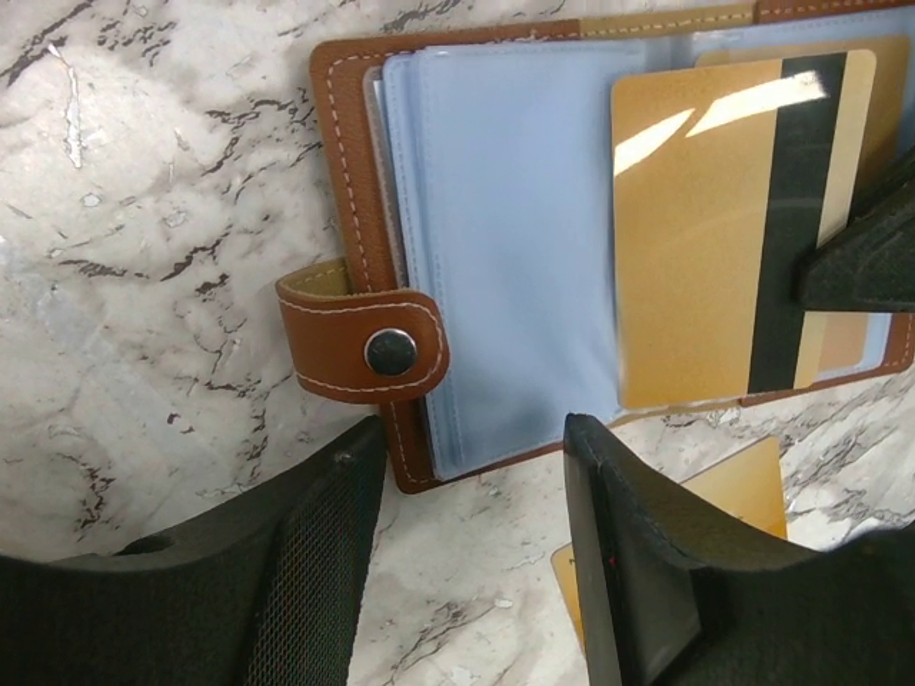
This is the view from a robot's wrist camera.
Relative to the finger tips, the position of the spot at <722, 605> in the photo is lower.
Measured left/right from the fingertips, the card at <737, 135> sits 5.9 centimeters to the right.
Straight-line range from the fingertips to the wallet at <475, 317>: 2.8 centimeters.
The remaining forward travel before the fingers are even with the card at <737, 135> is 4.2 centimeters.
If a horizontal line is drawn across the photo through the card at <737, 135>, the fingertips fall below it.
